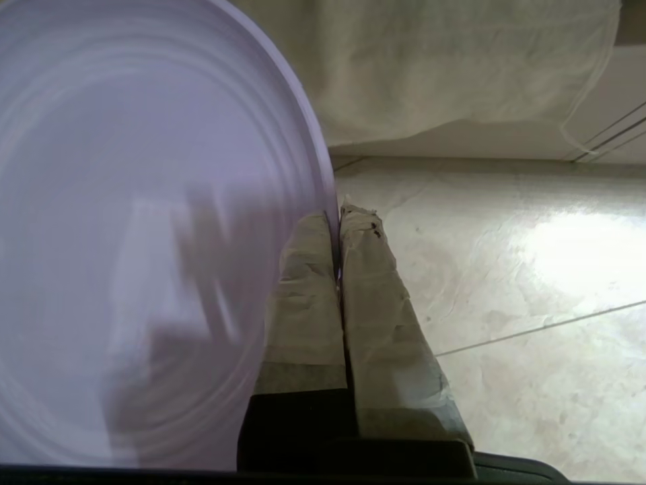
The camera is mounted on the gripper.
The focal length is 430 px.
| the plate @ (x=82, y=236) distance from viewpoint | 0.18 m. |
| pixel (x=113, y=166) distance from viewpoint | 0.17 m. |
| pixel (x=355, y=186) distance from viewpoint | 0.70 m. |
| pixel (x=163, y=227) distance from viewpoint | 0.17 m. |
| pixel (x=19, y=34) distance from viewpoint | 0.15 m. |
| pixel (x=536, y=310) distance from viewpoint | 0.62 m. |
